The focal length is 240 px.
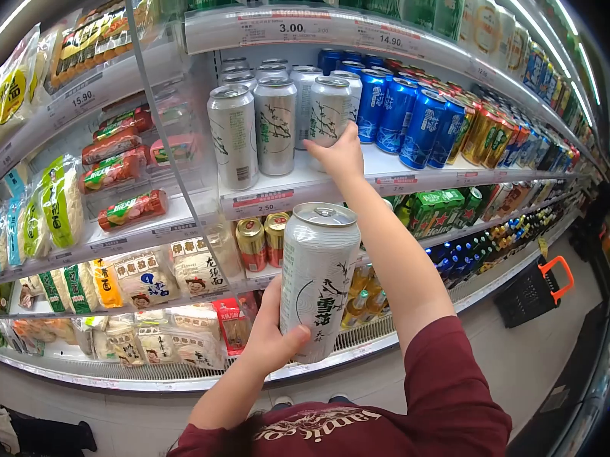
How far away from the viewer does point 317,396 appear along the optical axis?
105.2 cm

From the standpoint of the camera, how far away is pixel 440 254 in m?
0.87

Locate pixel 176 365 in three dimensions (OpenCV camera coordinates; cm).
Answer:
(-50.7, 54.7, 71.9)

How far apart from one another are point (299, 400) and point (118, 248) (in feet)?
3.82

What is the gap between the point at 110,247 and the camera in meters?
0.34

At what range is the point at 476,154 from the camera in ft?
1.62

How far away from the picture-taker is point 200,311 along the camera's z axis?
0.72 m

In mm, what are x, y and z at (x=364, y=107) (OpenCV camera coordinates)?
(127, -251, 434)

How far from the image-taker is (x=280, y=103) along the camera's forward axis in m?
0.31

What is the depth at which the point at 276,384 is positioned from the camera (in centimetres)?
90.2

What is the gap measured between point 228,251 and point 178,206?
179 mm

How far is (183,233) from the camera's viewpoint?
377 mm

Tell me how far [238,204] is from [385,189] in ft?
0.90

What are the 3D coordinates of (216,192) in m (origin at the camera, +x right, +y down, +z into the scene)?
(-0.147, -0.061, 0.371)

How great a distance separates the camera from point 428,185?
1.520ft

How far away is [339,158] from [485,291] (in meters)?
1.32

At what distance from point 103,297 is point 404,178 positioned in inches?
33.16
